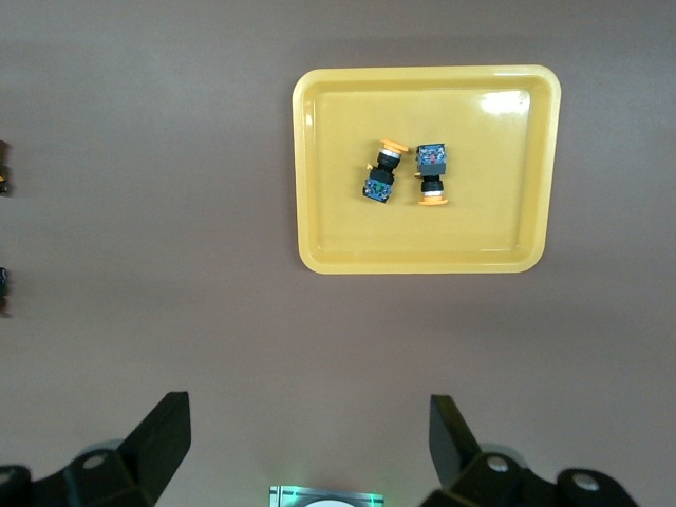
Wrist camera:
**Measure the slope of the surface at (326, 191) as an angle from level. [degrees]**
around 1 deg

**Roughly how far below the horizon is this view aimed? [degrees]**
around 76 deg

